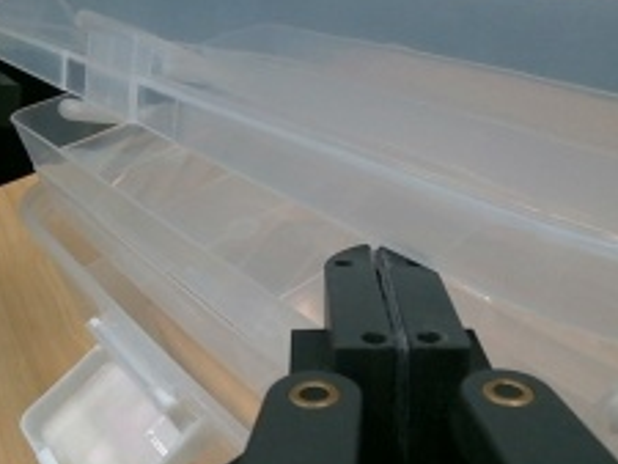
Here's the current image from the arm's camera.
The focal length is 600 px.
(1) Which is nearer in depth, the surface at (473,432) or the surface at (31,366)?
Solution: Checking the surface at (473,432) against the surface at (31,366), the one with less depth is the surface at (473,432).
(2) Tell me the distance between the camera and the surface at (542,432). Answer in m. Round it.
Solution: In camera coordinates, the surface at (542,432) has a depth of 0.06 metres.
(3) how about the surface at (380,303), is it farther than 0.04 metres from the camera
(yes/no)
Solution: yes
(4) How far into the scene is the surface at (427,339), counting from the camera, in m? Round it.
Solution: The z-distance from the camera to the surface at (427,339) is 0.08 metres.
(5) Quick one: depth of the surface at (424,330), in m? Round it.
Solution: From the look of it, the surface at (424,330) is 0.08 metres from the camera.
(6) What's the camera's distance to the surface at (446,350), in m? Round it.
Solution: The surface at (446,350) sits 0.08 metres from the camera.
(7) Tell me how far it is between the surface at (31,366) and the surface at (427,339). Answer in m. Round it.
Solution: The distance of the surface at (31,366) from the surface at (427,339) is about 0.33 metres.
